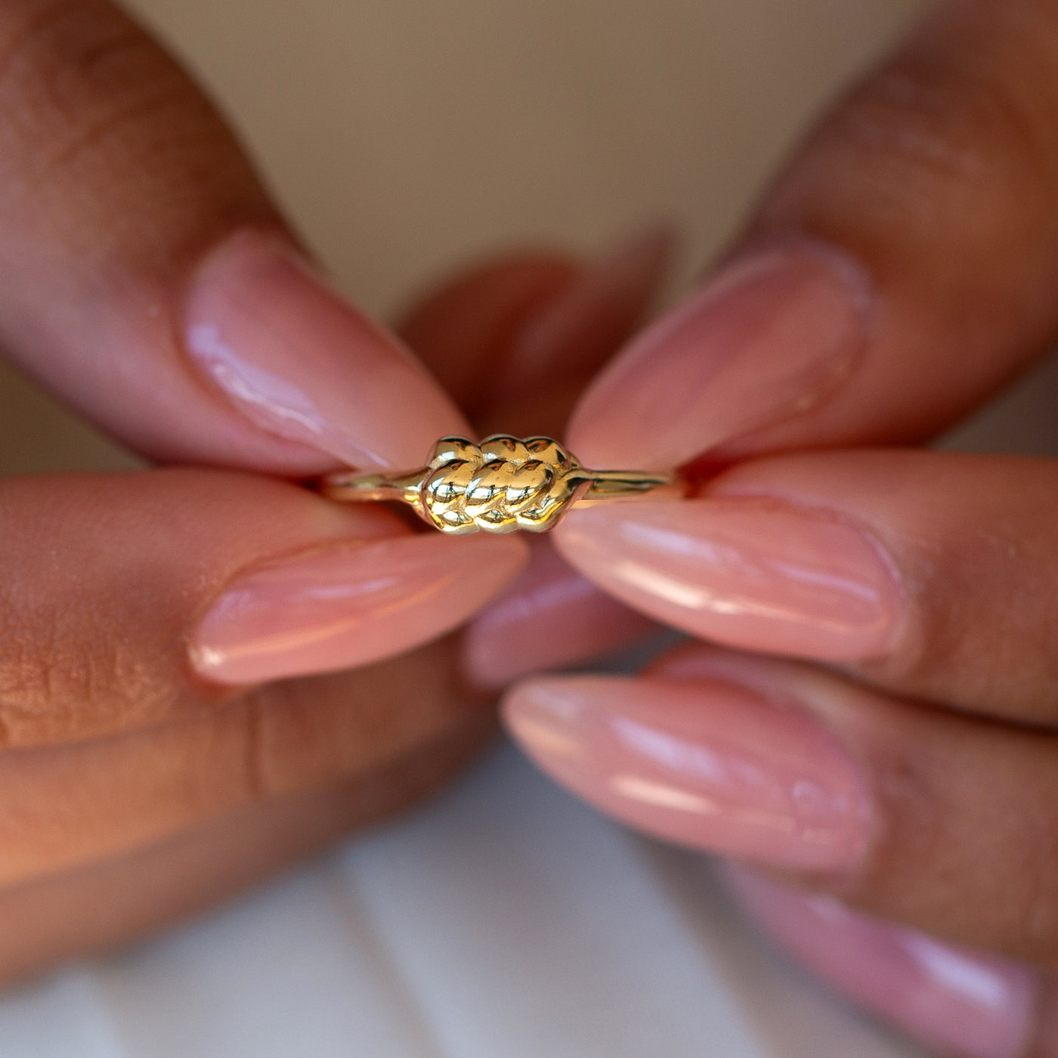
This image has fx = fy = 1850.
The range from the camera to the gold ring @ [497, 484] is 9.6 cm.
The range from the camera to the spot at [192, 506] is 10.1 cm.
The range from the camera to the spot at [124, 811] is 10.9 cm.
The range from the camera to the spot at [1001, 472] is 10.8 cm.
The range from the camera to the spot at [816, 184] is 11.8 cm.
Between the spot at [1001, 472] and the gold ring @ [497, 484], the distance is 3.2 cm.
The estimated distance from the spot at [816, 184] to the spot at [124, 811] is 5.8 cm.
